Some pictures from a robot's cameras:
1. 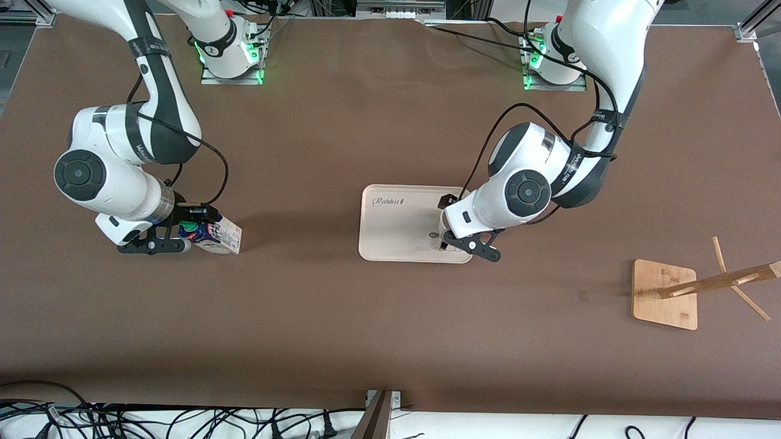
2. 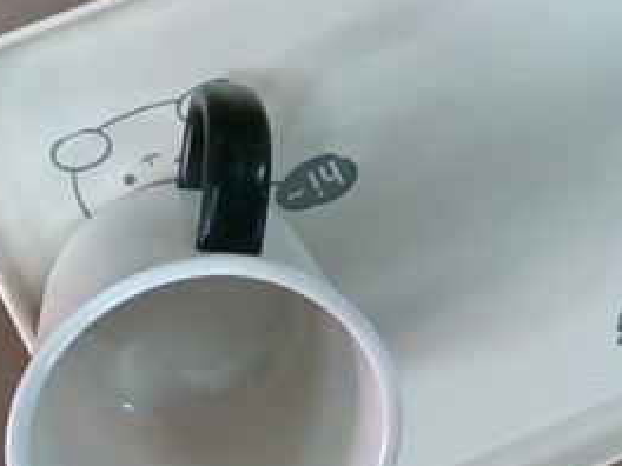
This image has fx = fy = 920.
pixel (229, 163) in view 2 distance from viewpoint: 22 cm
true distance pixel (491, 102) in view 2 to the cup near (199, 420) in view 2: 14 cm
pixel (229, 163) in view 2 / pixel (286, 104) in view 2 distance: 8 cm
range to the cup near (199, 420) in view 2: 31 cm
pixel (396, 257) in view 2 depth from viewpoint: 31 cm
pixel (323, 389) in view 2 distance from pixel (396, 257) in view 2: 6 cm
